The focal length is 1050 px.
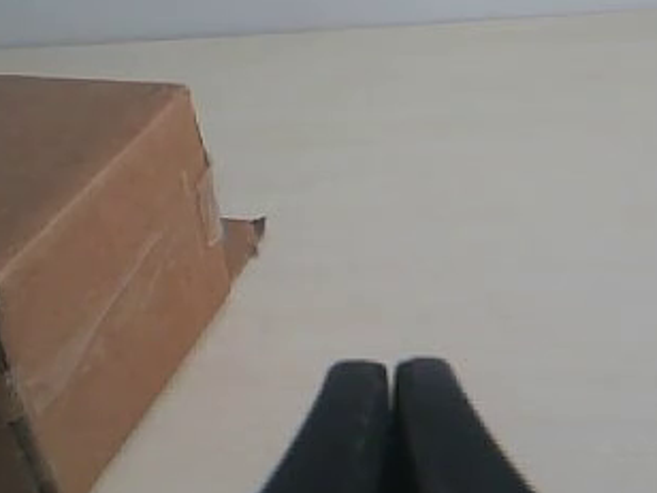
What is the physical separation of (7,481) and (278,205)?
20.3cm

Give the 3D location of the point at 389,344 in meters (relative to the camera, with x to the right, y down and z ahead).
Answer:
(0.025, 0.039, 0.429)

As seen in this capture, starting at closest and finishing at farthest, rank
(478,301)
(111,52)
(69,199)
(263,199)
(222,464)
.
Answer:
(69,199)
(222,464)
(478,301)
(263,199)
(111,52)

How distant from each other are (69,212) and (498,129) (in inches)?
10.91

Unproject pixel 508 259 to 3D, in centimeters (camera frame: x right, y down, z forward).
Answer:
(8.0, 0.6, 46.4)

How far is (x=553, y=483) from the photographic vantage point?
0.36 metres

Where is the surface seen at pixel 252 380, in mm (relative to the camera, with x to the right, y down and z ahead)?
(-30, 53, 426)

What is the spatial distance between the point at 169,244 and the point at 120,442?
0.07 m

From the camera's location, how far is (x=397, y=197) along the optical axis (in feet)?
1.69

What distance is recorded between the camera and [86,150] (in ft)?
1.23

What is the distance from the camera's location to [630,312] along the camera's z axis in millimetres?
424

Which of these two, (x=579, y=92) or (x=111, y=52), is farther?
(x=111, y=52)

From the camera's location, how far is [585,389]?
0.39 meters

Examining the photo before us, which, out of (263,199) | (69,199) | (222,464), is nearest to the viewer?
(69,199)

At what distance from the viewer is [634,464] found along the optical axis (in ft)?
1.19

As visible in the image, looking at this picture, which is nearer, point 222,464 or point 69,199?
point 69,199

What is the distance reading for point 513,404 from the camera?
393 mm

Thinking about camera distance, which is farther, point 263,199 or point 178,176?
point 263,199

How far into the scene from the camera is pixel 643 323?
1.368ft

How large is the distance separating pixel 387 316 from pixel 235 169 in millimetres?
155

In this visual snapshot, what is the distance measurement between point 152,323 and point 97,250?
5.2 cm

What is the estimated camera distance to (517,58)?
62.2cm

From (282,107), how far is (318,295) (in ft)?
0.59
